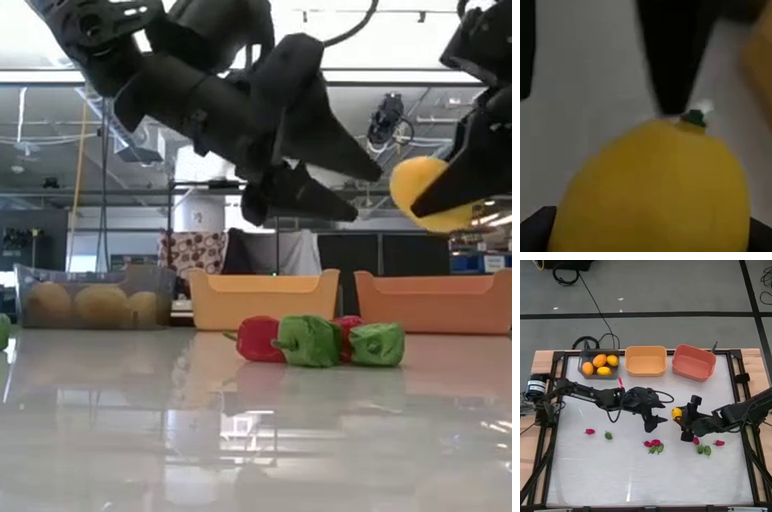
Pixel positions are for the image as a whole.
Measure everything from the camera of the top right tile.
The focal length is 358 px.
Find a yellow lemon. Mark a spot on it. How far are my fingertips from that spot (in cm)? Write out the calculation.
Where the fingertips would meet: at (637, 220), depth ≈ 10.9 cm
Yellow lemon: at (646, 248), depth ≈ 7.2 cm
Ahead = object depth - fingertip depth = 7.2 - 10.9 = -3.7 cm
Right of the fingertips ≈ -0.2 cm
Down from the fingertips ≈ -0.1 cm
Distance = sqrt(ahead^2 + right^2 + down^2) = sqrt((-3.7)^2 + (-0.2)^2 + (-0.1)^2) = 3.7 cm
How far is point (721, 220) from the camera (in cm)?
7.7
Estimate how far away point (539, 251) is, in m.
0.082
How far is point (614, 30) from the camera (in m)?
0.333
